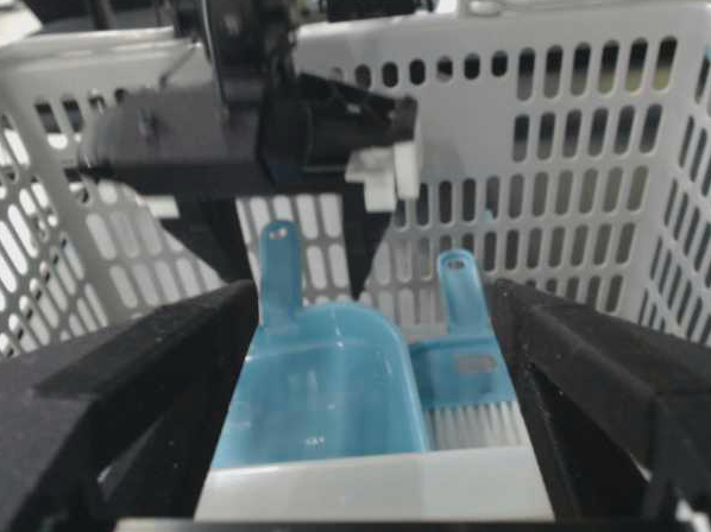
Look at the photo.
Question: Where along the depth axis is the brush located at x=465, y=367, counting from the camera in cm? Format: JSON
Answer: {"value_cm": 40.8}

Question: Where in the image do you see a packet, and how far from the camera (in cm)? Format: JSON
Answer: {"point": null, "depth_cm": null}

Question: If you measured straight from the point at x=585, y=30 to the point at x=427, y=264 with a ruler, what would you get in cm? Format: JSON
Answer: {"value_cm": 17.6}

